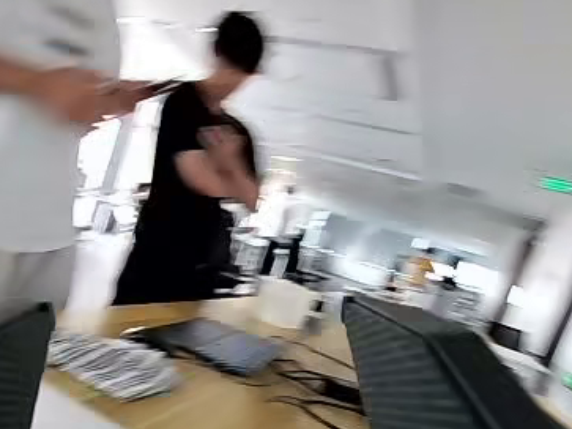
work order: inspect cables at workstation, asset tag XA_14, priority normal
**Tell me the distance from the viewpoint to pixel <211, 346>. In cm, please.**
The camera is 92.7 cm from pixel <211, 346>.

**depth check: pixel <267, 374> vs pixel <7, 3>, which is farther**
That's pixel <267, 374>.

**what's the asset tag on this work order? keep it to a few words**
asset tag XA_14

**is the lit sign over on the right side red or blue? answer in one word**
green

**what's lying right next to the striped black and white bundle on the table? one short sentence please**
a flat dark grey object is lying next to it.

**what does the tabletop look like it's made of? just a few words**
light wood, or wood-look laminate

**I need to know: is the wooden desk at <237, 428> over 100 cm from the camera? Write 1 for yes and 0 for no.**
0

